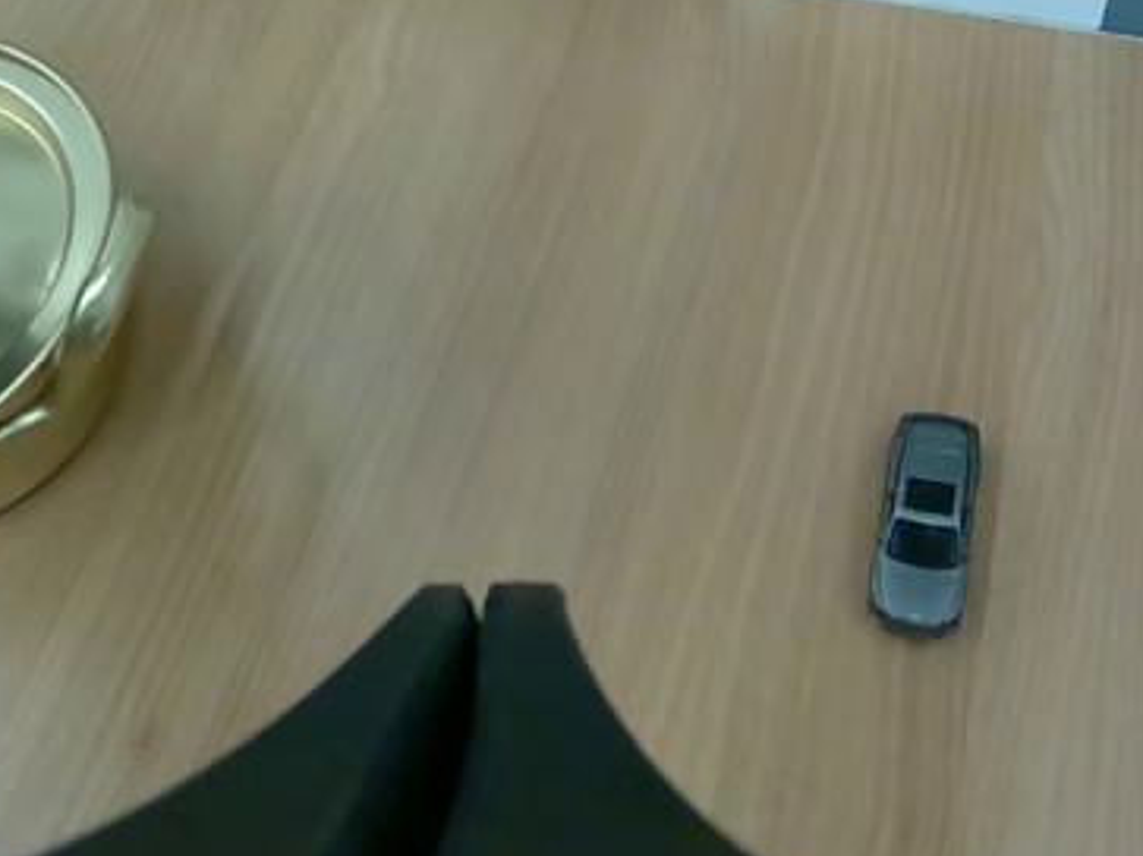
**Estimate depth: the car. Answer in centimeters.**
about 35.8cm

**How much does the car measure along its longest side? Answer in centimeters.**
about 6.5cm

**What's the minimum gripper opening that fits around the car? Answer in centimeters.**
about 2.6cm

